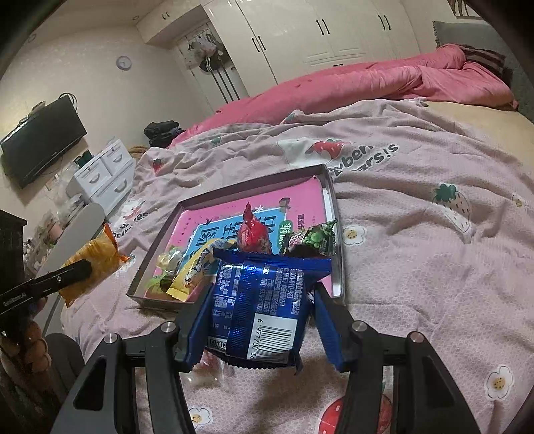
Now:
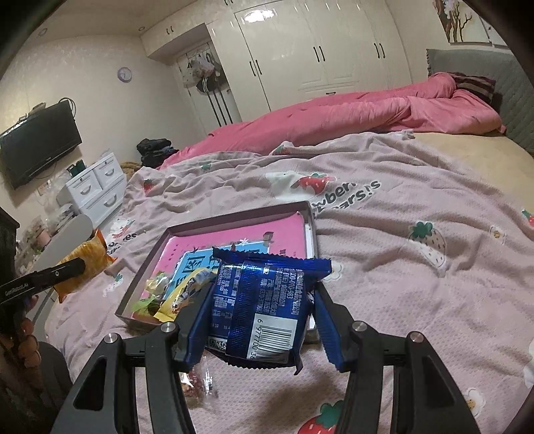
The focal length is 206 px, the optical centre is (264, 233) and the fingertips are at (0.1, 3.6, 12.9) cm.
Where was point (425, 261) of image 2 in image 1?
[450, 225]
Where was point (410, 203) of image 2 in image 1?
[431, 165]
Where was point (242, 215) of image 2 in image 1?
[256, 182]
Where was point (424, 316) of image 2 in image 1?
[454, 283]
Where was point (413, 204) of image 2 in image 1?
[434, 167]
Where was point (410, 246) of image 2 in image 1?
[435, 209]
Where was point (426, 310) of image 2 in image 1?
[455, 276]
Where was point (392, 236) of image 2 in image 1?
[415, 198]
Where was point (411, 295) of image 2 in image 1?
[440, 260]
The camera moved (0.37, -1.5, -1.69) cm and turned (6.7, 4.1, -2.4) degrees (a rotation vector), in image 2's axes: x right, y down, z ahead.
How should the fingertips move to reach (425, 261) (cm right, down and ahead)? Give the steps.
Same point in image 1: (450, 225)
Lens distortion: too large to triangulate
Depth by eye ≈ 19.5 cm
Right of the camera ≈ 19.8 cm
Down from the camera ≈ 3.4 cm
From the fingertips = (right, down, depth) - fingertips = (19.8, 3.4, 19.5) - (0.1, 3.6, 12.9) = (19.7, -0.2, 6.6) cm
Between the fingers? no
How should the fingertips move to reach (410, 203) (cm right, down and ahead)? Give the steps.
Same point in image 1: (431, 165)
Lens distortion: too large to triangulate
Depth by eye ≈ 25.0 cm
Right of the camera ≈ 22.0 cm
Down from the camera ≈ -4.6 cm
From the fingertips = (right, down, depth) - fingertips = (22.0, -4.6, 25.0) - (0.1, 3.6, 12.9) = (21.9, -8.2, 12.1) cm
Between the fingers? no
